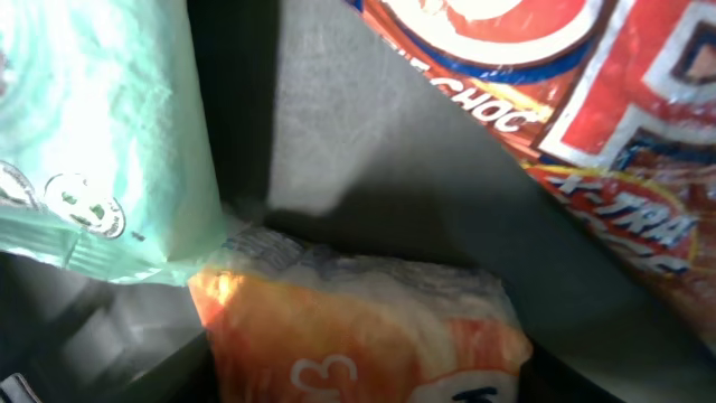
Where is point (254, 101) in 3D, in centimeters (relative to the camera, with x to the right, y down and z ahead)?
(-2.3, -2.2, 7.9)

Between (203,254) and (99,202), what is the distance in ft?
0.067

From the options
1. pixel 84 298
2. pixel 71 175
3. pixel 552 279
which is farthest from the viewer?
pixel 84 298

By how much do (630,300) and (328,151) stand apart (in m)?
0.075

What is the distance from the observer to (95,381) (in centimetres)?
12.7

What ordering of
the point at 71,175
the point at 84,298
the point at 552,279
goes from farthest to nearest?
1. the point at 84,298
2. the point at 552,279
3. the point at 71,175

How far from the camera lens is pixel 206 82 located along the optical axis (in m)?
0.079

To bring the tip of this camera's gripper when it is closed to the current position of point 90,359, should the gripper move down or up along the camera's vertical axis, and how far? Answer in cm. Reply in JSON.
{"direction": "down", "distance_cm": 2.1}

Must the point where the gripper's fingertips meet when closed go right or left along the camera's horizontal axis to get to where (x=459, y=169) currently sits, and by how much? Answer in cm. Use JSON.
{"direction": "right", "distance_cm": 2.2}

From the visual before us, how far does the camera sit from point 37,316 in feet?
0.373

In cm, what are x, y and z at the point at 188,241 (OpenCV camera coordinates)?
(-3.3, 0.8, 7.0)

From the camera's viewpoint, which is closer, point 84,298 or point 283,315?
point 283,315

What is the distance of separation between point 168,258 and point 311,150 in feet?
0.118

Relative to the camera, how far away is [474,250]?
0.083 metres

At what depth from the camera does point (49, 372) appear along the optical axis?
0.118 metres

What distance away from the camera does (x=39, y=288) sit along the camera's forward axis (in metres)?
0.112

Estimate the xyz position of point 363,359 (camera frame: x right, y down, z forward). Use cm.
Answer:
(0.1, 2.8, 6.5)

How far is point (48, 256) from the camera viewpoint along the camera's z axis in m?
0.082

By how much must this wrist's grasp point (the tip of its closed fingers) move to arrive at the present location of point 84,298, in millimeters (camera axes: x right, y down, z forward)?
(-88, -3, 21)

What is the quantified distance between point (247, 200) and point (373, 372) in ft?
0.162

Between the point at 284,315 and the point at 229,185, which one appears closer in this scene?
the point at 284,315

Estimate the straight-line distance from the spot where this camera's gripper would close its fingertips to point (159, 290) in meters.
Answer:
0.064

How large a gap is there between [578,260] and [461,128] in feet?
0.129

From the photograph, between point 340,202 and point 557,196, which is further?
point 340,202

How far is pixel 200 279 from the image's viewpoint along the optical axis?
0.072 m

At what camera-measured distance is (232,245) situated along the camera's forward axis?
7.9 cm

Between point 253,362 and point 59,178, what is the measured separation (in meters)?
0.047
